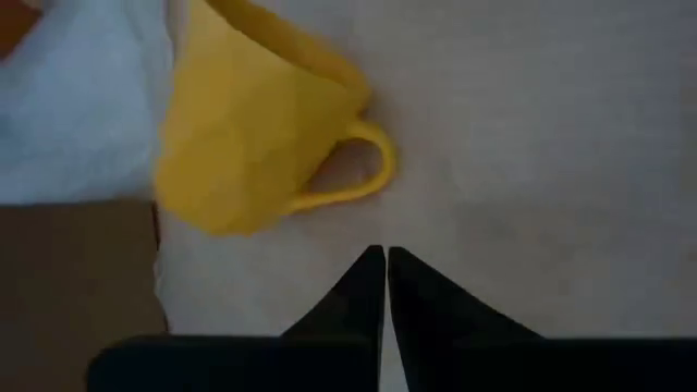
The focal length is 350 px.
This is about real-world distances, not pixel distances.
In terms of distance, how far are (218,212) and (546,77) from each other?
17.2cm

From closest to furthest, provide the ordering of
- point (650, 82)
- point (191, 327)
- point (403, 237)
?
point (650, 82) → point (403, 237) → point (191, 327)

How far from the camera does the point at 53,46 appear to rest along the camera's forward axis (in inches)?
13.35

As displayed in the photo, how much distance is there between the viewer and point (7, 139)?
0.379 m

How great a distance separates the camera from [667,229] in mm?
140

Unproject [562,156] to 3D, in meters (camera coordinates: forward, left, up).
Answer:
(0.157, -0.095, 0.019)

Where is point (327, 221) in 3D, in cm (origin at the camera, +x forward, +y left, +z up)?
(21.9, 1.5, -1.4)

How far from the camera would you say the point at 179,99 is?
164 millimetres

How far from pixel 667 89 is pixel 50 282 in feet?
1.157

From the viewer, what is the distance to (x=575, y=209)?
0.155 meters

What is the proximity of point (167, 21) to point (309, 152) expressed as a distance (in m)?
0.206

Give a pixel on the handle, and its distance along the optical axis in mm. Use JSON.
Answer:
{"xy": [365, 169], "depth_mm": 205}

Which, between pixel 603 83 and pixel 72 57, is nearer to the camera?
pixel 603 83

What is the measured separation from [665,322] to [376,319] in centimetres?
14.6

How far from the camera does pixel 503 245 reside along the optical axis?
0.557 feet

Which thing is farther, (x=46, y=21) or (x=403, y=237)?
(x=46, y=21)

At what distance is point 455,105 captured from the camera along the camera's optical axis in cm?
18.0

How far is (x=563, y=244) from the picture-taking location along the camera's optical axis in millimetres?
158
